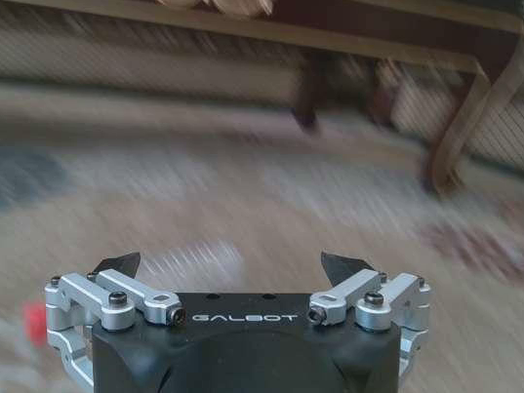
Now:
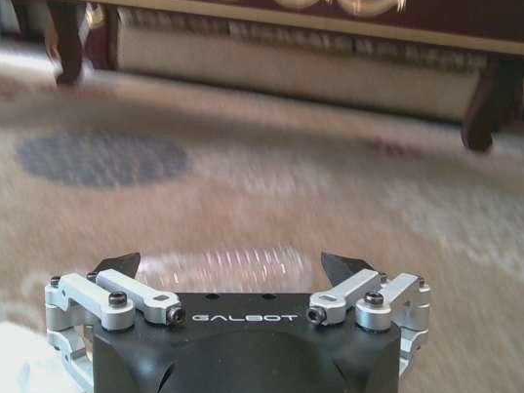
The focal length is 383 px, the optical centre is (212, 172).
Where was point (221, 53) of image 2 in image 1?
[61, 50]
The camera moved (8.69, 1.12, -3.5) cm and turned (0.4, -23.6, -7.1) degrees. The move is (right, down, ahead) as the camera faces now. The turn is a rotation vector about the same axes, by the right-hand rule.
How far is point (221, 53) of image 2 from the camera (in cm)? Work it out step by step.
In image 1: (61, 50)
Lens distortion: small
With the camera's turn undone = (61, 50) rotated by (-0.4, 23.6, 7.1) degrees = (240, 53)
Parallax in x = 240 - 221 = 19 px
Pixels from centre = 240 - 212 = 28 px
Depth = (focal length * move right - pixels from centre * move ahead) / parallax = (383 * 8.69 - 28 * (-3.5)) / 19 = (3328.27 - (-98)) / 19 = 3426.27 / 19 = 180.3 cm
